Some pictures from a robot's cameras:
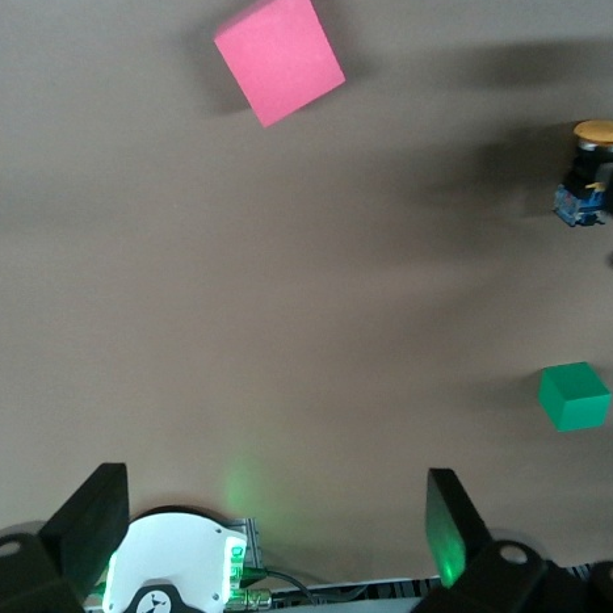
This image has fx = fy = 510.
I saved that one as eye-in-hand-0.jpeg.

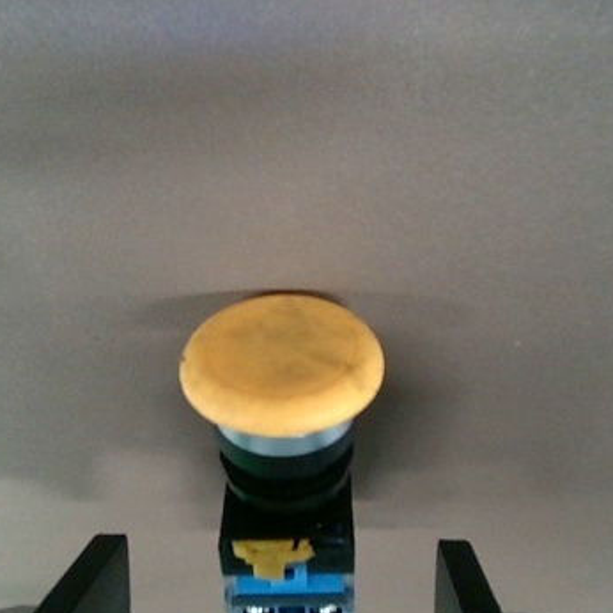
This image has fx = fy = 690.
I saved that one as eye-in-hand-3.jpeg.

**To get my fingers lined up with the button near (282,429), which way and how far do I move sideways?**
Right: 3 millimeters

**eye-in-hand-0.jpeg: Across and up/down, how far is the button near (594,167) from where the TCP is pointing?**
Right: 229 millimeters; up: 147 millimeters

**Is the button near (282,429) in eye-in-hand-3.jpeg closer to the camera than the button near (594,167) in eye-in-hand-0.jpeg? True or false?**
True

